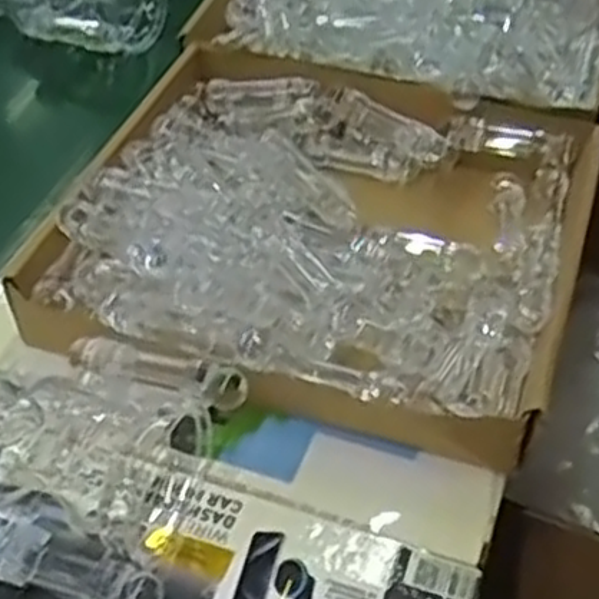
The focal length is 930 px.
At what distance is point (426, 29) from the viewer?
0.681 metres

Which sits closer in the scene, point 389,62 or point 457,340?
point 457,340

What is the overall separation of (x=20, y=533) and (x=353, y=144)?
1.179 feet

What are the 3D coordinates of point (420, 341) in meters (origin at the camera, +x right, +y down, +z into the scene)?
(0.067, 0.023, 0.512)

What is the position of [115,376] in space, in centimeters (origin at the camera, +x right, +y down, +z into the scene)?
(-9.6, 4.0, 49.6)

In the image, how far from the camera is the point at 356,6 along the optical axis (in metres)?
0.719

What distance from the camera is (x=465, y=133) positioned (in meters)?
0.665

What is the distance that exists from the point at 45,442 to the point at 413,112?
0.353 meters

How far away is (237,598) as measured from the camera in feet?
1.480

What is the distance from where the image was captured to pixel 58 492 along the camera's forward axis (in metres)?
0.449

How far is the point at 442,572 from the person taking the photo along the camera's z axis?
1.517 feet

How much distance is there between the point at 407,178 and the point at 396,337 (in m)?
0.194

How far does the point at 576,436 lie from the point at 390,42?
0.372m

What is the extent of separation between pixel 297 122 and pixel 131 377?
26.0 cm

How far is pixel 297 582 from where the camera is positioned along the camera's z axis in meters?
0.458

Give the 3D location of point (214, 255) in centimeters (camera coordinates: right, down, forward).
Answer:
(-4.7, -2.4, 52.5)

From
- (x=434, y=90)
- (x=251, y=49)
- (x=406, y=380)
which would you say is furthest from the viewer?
(x=251, y=49)

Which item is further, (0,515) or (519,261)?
(519,261)

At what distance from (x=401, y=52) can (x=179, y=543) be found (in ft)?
1.300

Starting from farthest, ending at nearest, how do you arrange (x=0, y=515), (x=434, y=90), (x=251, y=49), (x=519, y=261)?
1. (x=251, y=49)
2. (x=434, y=90)
3. (x=519, y=261)
4. (x=0, y=515)

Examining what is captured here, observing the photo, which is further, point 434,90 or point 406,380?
point 434,90

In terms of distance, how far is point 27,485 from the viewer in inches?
17.65

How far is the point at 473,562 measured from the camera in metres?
0.466
